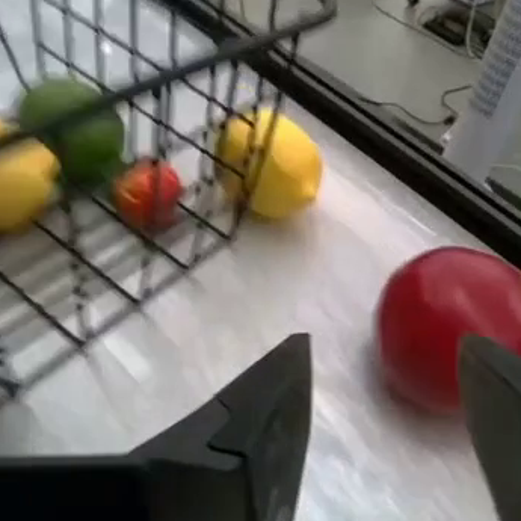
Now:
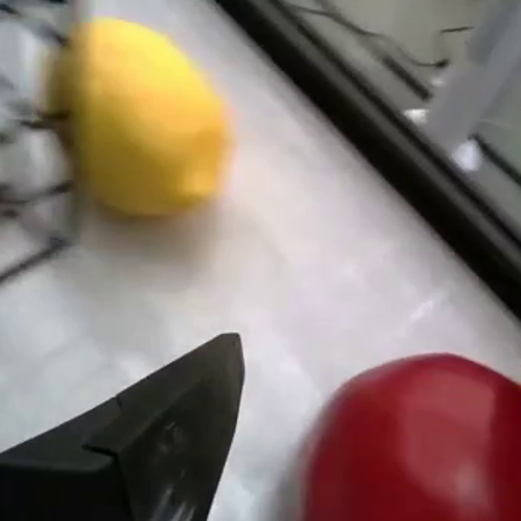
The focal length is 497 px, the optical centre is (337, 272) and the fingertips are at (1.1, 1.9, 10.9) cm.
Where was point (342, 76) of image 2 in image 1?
[388, 133]
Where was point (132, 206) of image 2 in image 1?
[268, 212]
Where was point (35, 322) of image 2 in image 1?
[224, 279]
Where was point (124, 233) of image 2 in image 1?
[262, 229]
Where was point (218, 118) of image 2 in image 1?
[317, 155]
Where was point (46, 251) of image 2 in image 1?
[224, 241]
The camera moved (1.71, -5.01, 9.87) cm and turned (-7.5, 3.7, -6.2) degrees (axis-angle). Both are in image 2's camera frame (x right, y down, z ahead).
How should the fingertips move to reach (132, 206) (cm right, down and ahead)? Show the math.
Match in image 1: (268, 212)
Lens distortion: small
Corrected for the turn = (268, 212) rotated by (7.5, -3.7, 6.2) degrees = (243, 134)
Disparity in x = 243 - 132 = 111 px
Pixels from centre = 243 - 337 = -94 px
Depth = (focal length × move right - pixels from centre × move ahead) / disparity = (497 × 1.71 - (-94) × 9.87) / 111 = (849.87 - (-927.78)) / 111 = 1777.65 / 111 = 16.0 cm
Right of the camera = (x - centre x) × depth / focal length = (132 - 337) × 16.0 / 497 = -6.6 cm
Down from the camera = (y - centre y) × depth / focal length = (206 - 272) × 16.0 / 497 = -2.1 cm
From the fingertips = (right, down, depth) - fingertips = (-6.6, -2.1, 16.0) - (1.1, 1.9, 10.9) = (-7.7, -4.0, 5.1) cm
If I closed now, would that point be between the fingertips? no
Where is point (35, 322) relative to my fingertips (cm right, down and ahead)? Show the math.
Match in image 1: (224, 279)
Lens distortion: small
Corrected for the turn = (224, 279) rotated by (7.5, -3.7, 6.2) degrees = (192, 199)
Disparity in x = 192 - 35 = 157 px
Pixels from centre = 192 - 337 = -145 px
Depth = (focal length × move right - pixels from centre × move ahead) / disparity = (497 × 1.71 - (-145) × 9.87) / 157 = (849.87 - (-1431.15)) / 157 = 2281.02 / 157 = 14.5 cm
Right of the camera = (x - centre x) × depth / focal length = (35 - 337) × 14.5 / 497 = -8.8 cm
Down from the camera = (y - centre y) × depth / focal length = (322 - 272) × 14.5 / 497 = 1.5 cm
From the fingertips = (right, down, depth) - fingertips = (-8.8, 1.5, 14.5) - (1.1, 1.9, 10.9) = (-9.9, -0.4, 3.6) cm
If I closed now, would that point be between the fingertips? no
